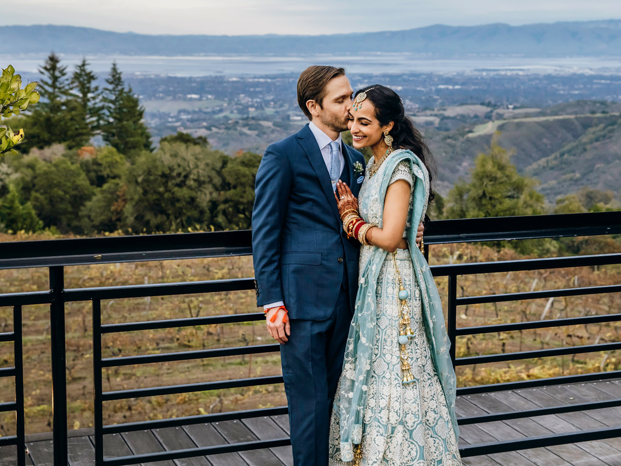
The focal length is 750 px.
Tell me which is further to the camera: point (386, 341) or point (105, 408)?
point (105, 408)

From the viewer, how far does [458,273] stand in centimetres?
271

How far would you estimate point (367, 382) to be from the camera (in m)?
2.30

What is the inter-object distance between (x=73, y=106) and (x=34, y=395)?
31.2 m

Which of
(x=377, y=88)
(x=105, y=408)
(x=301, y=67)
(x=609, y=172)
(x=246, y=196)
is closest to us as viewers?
(x=377, y=88)

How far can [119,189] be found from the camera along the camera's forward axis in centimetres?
2362

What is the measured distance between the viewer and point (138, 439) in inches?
131

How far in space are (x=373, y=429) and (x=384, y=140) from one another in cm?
88

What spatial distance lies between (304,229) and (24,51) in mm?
47083

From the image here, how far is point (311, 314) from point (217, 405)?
19.0 ft

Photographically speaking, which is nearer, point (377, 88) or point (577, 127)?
point (377, 88)

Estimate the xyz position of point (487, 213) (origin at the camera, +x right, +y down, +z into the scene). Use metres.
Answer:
(5.15, -0.55, 21.54)

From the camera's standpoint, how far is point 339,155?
2.34 metres

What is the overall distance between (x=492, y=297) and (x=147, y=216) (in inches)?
792

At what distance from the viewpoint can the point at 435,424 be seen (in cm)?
233

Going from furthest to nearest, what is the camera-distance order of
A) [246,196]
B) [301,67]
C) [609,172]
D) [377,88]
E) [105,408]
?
1. [301,67]
2. [609,172]
3. [246,196]
4. [105,408]
5. [377,88]

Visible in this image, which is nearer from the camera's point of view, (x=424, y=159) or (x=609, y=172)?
(x=424, y=159)

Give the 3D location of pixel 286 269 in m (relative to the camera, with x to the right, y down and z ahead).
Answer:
(-0.07, 0.11, 2.27)

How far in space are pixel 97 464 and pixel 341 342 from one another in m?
0.89

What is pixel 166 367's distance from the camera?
9822mm

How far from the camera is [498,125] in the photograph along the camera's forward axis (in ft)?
131

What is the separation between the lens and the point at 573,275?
1401 centimetres

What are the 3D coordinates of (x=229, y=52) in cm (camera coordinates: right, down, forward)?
(-569, -1262, 5277)
